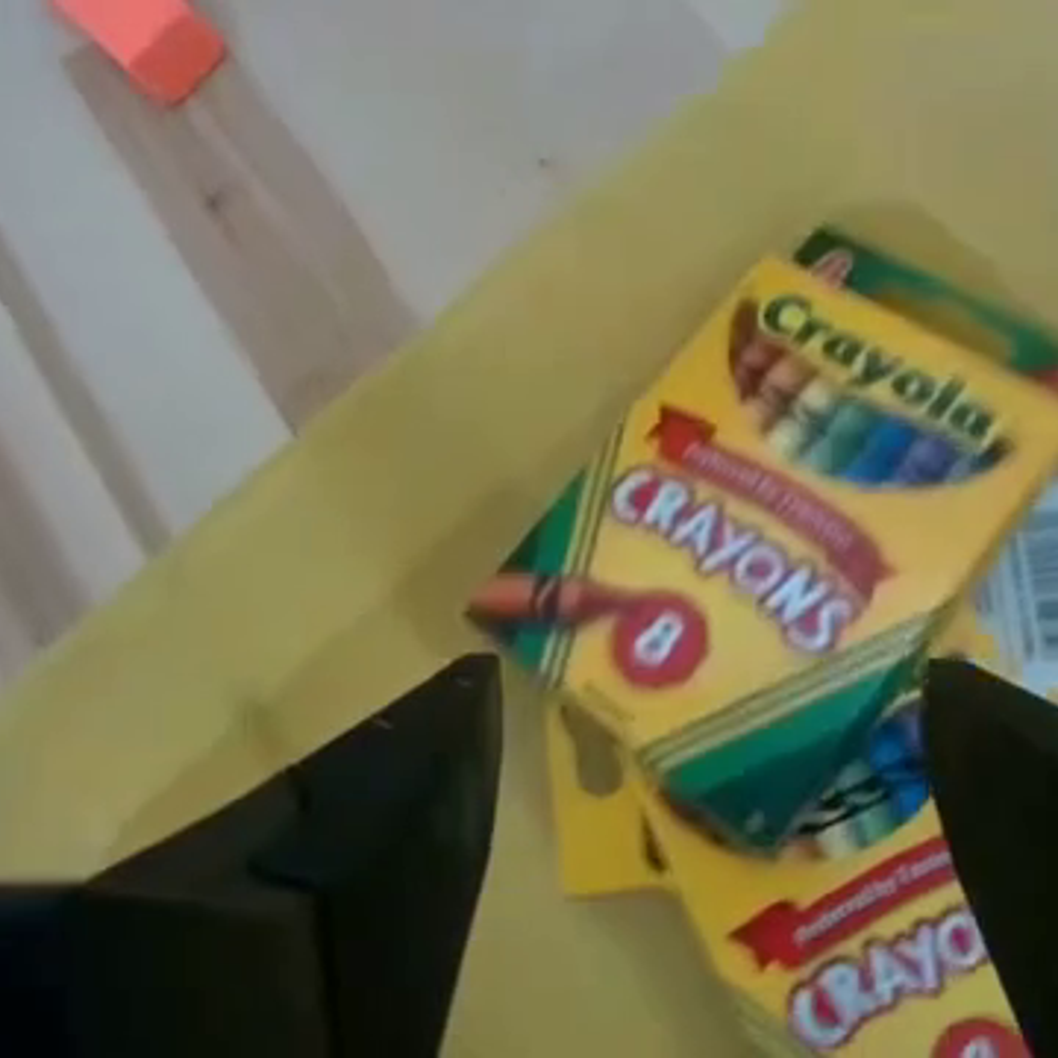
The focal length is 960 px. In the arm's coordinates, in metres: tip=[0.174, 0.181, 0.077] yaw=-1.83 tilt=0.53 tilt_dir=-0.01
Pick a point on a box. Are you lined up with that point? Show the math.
Box: pixel (730, 586)
Spot straight below the gripper: (733, 695)
Gap right in the image ≈ -0.001 m
Gap up in the image ≈ 0.018 m
Image right, in the arm's axes = (cos(yaw), sin(yaw)) = (cos(-1.83), sin(-1.83)) = (-0.256, -0.967)
Image up, in the arm's axes = (-sin(yaw), cos(yaw)) = (0.967, -0.256)
Move = gap right * image right + gap up * image up = -0.001 * (-0.256, -0.967) + 0.018 * (0.967, -0.256) = (0.018, -0.004) m
New position = tip + move = (0.174, 0.181) + (0.018, -0.004) = (0.192, 0.177) m
Length of the move = sqrt(0.018^2 + (-0.004)^2) = 0.018 m
Lined up (within 0.02 m)? 0.018 < 0.02, so yes
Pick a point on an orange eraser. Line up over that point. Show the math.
Orange eraser: pixel (174, 60)
Spot straight below the gripper: (733, 695)
Gap right in the image ≈ -0.133 m
Gap up in the image ≈ 0.150 m
Image right, in the arm's axes = (cos(yaw), sin(yaw)) = (cos(-1.83), sin(-1.83)) = (-0.256, -0.967)
Image up, in the arm's axes = (-sin(yaw), cos(yaw)) = (0.967, -0.256)
Move = gap right * image right + gap up * image up = -0.133 * (-0.256, -0.967) + 0.150 * (0.967, -0.256) = (0.179, 0.090) m
New position = tip + move = (0.174, 0.181) + (0.179, 0.090) = (0.353, 0.271) m
Length of the move = sqrt(0.179^2 + 0.090^2) = 0.200 m
Lined up already (within 0.02 m)? 0.200 >= 0.02, so no
